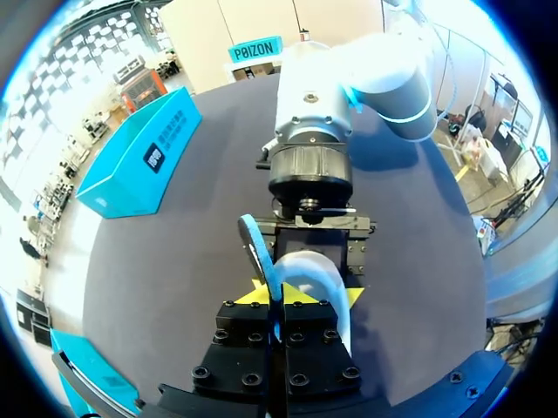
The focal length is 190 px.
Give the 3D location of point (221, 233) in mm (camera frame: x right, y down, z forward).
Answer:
(-90, 33, 286)

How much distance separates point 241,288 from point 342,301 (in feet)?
0.512

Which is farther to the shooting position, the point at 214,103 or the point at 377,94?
the point at 214,103

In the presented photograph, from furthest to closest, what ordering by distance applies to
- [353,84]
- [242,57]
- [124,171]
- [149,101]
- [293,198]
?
[149,101] → [242,57] → [124,171] → [353,84] → [293,198]

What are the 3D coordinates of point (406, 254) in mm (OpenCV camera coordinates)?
(183, 59, 210)

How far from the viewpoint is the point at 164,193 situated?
371 mm

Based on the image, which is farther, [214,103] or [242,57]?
[242,57]

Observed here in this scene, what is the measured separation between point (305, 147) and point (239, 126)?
377 millimetres

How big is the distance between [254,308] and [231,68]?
1.691 metres

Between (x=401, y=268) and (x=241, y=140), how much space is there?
1.320ft

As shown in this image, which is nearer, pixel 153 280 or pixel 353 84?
pixel 353 84

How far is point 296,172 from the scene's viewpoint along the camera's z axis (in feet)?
0.396

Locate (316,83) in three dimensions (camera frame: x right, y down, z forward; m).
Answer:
(0.046, -0.154, 0.174)

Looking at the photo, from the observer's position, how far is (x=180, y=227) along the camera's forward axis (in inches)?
12.21

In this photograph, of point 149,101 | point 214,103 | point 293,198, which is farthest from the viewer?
point 149,101

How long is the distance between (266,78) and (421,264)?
0.788m

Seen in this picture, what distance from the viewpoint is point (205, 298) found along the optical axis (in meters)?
0.238

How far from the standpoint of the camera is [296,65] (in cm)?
18.9

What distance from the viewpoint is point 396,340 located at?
15.8 centimetres

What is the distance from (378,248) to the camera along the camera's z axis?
0.225 m

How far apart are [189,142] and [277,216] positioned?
414 millimetres

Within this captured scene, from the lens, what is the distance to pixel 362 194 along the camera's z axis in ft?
0.888

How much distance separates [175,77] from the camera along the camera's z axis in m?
3.807
